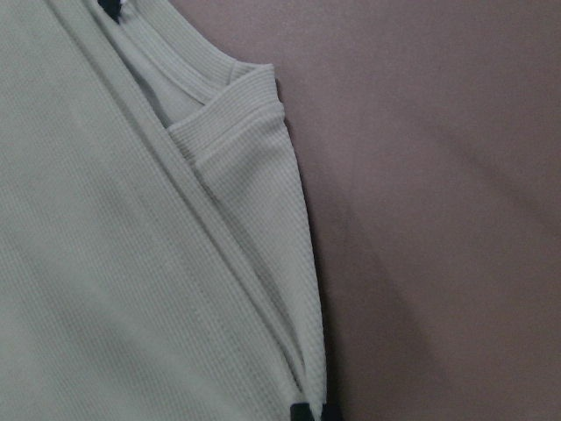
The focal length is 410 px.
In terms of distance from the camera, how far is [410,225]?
0.169m

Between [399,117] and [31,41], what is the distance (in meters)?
0.200

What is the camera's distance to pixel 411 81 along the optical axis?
17.4 centimetres

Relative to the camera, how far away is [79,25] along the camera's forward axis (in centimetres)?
21.4

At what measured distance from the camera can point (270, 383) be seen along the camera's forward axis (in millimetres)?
170

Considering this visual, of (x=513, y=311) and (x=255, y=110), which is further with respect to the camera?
(x=255, y=110)

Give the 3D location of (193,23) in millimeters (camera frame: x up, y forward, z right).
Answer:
(91, 199, -43)

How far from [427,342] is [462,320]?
0.016m

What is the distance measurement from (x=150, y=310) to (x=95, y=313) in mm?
30

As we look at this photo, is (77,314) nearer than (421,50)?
No

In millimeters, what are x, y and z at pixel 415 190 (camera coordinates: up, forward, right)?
(8, 170, 56)

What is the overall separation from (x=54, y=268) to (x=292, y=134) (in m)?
0.136

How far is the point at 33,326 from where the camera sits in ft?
0.662

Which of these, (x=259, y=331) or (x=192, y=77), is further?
(x=192, y=77)

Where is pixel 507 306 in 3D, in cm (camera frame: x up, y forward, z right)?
(-3.8, 15.9, 8.9)

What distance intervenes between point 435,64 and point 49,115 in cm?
19.3

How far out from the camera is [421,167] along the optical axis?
17.0 centimetres

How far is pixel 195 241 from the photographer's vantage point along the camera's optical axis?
0.186m

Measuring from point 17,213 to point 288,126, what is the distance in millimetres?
150

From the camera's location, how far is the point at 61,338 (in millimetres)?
197

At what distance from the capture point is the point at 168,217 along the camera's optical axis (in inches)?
7.52
